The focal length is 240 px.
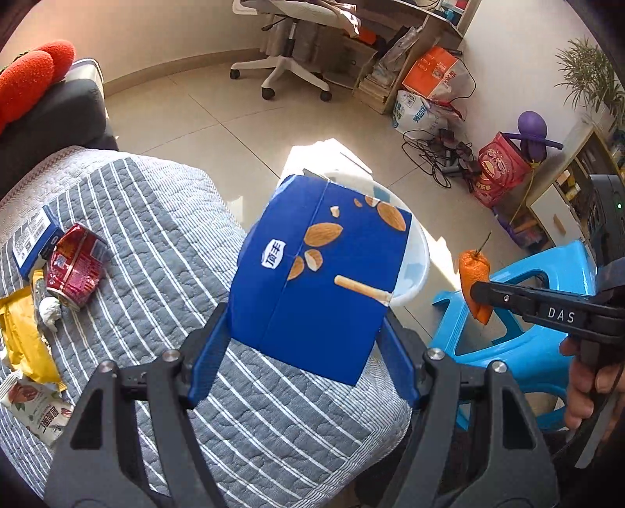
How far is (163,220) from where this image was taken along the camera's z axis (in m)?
0.247

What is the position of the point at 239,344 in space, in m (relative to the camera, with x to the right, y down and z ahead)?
(-0.058, 0.093, 0.208)

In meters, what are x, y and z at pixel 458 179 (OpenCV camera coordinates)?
(0.821, -0.351, 1.035)

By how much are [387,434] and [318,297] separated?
0.732 ft

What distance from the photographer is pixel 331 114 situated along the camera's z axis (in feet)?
3.350

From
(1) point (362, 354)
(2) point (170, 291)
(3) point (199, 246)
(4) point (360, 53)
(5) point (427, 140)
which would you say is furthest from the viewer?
(4) point (360, 53)

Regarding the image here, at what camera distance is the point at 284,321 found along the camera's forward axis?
0.316ft

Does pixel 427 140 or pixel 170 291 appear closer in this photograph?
pixel 170 291

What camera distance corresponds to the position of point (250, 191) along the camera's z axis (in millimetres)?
661

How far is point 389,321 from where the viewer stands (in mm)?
93

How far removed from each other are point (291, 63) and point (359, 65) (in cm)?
69.5

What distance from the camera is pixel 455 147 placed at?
1.015m

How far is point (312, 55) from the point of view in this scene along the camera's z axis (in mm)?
1220

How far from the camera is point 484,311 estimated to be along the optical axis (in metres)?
0.155

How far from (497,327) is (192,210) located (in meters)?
0.974

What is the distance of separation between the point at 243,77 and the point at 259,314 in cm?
142.2

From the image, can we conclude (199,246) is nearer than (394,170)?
Yes
